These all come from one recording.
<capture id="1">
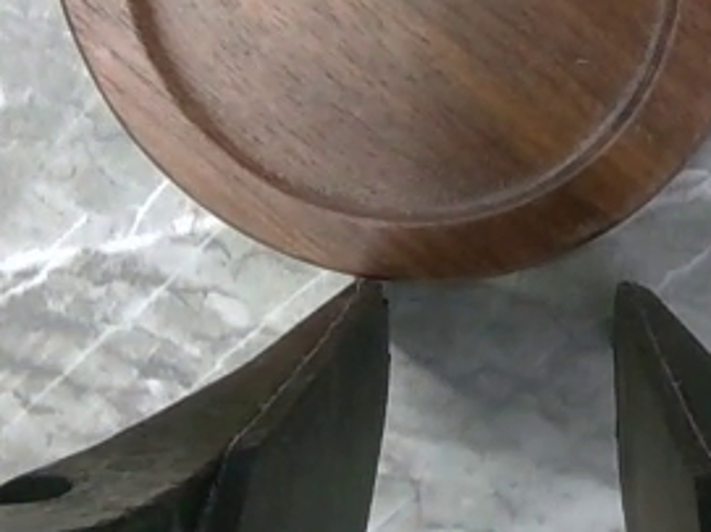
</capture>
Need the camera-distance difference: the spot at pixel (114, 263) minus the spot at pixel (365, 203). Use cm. 2.4cm
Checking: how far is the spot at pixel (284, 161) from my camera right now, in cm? 13.8cm
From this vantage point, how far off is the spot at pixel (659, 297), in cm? 14.5cm
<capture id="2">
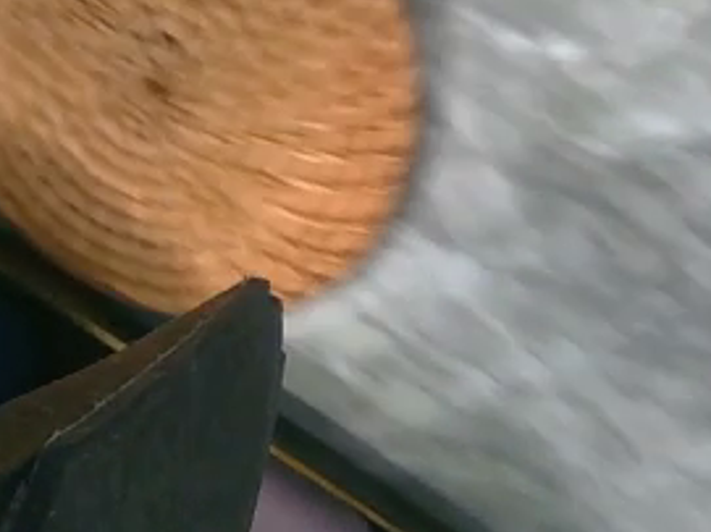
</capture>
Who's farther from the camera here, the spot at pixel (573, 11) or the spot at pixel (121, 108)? the spot at pixel (121, 108)
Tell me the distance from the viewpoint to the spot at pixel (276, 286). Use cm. 22.2cm
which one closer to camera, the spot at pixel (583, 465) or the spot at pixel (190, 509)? the spot at pixel (190, 509)
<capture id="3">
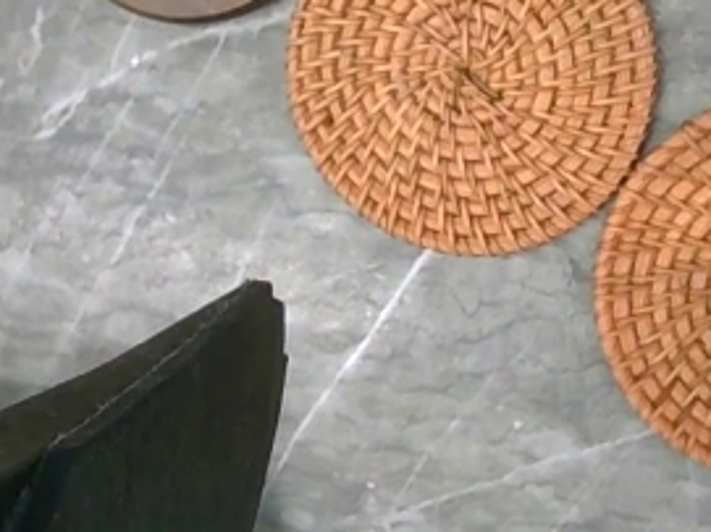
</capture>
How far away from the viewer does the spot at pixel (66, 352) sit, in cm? 32.8cm
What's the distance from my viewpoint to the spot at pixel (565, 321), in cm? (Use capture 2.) 21.3cm
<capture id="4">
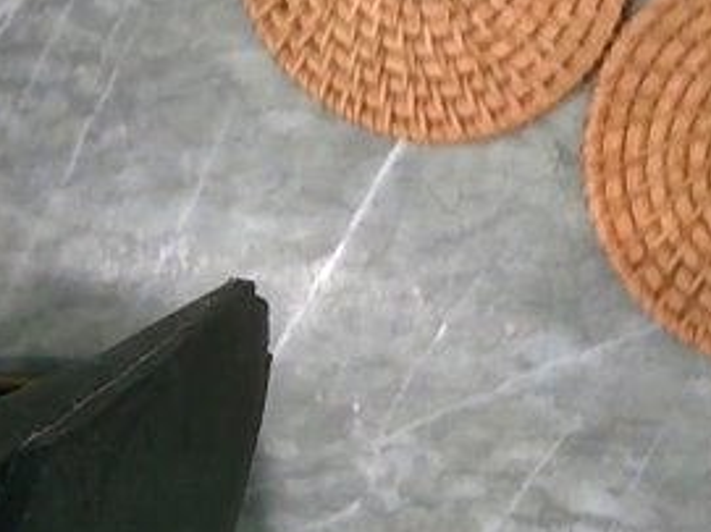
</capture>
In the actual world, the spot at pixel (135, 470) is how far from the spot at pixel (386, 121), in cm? 16.1cm
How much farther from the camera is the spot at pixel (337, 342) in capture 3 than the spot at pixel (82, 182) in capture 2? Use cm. 7.1cm
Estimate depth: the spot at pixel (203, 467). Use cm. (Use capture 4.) 12.7cm
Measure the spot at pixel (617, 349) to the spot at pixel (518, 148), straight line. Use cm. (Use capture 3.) 6.0cm
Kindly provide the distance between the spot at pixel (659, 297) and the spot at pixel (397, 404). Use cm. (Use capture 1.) 4.4cm
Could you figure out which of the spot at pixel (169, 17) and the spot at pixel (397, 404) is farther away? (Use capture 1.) the spot at pixel (397, 404)
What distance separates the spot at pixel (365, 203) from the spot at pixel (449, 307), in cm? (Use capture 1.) 2.5cm
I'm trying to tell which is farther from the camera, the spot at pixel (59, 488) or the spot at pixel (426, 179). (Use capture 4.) the spot at pixel (426, 179)
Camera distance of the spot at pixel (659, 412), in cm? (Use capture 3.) 27.2cm
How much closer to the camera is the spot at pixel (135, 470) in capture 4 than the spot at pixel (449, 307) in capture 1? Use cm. 4.6cm
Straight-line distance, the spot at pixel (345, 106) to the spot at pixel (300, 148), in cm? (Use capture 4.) 1.9cm
